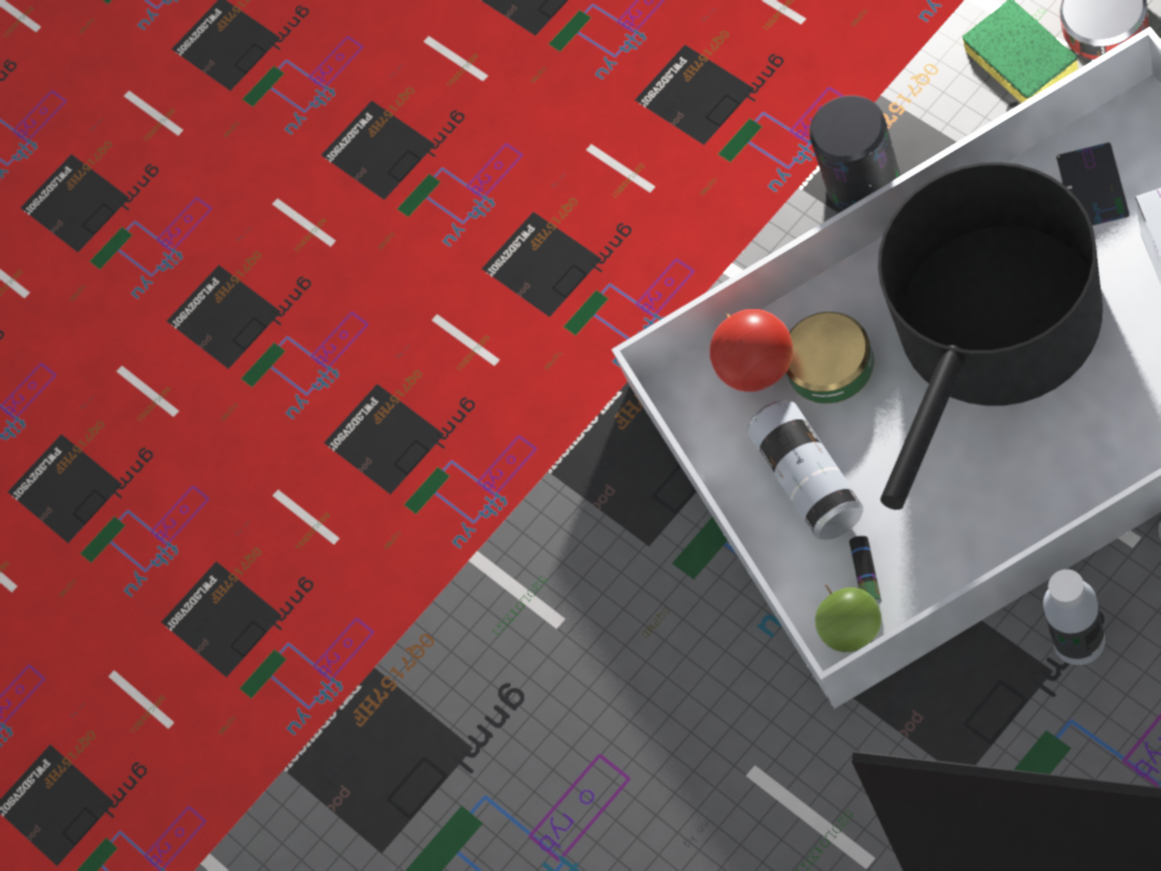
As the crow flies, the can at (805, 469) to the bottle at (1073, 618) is 30 cm.
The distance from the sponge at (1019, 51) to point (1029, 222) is 19 cm.
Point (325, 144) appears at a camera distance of 413 cm.
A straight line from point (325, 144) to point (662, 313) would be 59 cm long.
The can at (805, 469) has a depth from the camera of 266 cm.
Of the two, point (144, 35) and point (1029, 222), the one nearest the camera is point (1029, 222).
